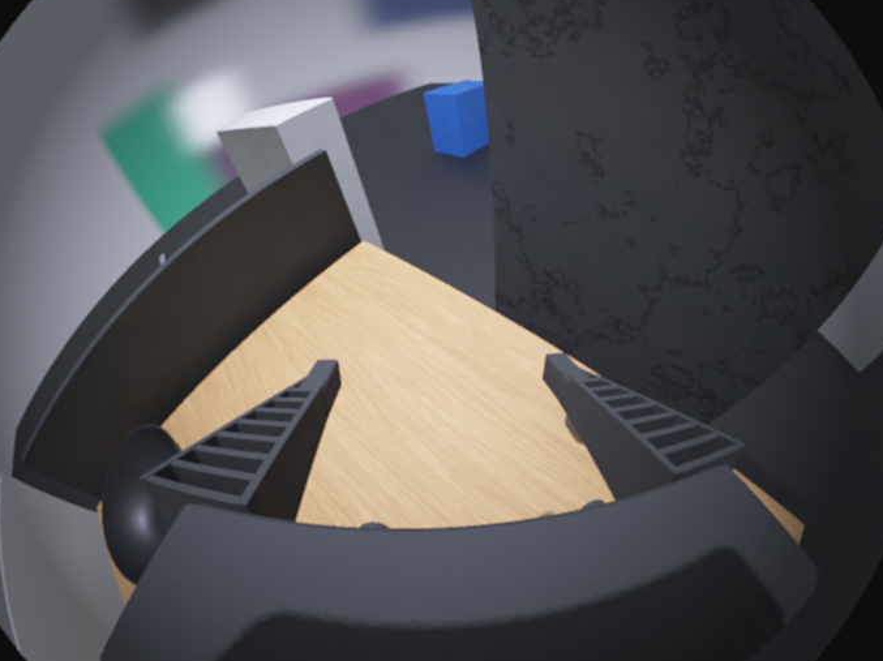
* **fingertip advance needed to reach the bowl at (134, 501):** 0.059m
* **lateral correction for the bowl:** Left
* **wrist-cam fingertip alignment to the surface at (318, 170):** Left: 0.142m and up: 0.139m
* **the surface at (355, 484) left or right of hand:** Left
